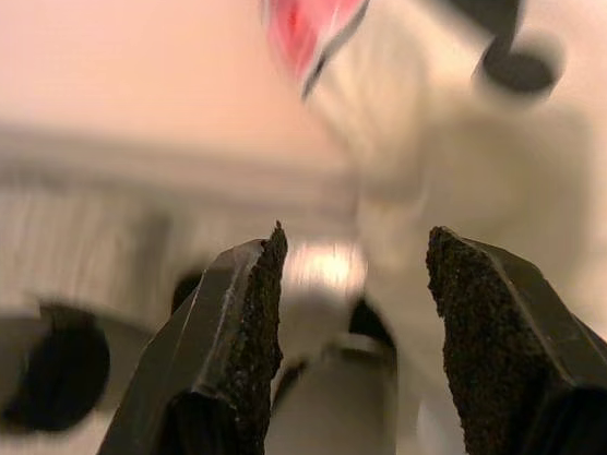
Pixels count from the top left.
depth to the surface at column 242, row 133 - 222 millimetres
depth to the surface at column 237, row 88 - 221 millimetres
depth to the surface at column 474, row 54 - 109 millimetres
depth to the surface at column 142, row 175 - 262 millimetres
